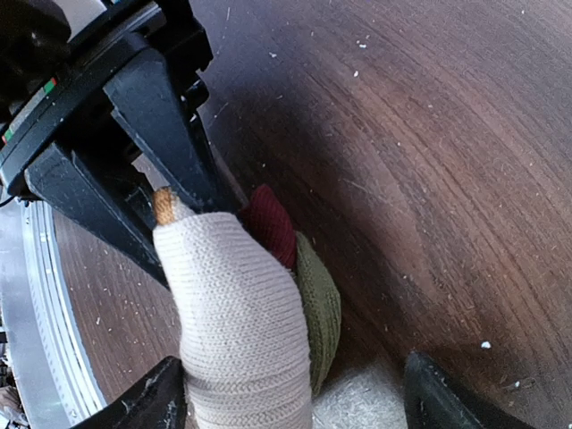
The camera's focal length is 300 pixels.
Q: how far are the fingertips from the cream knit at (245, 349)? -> about 2.9cm
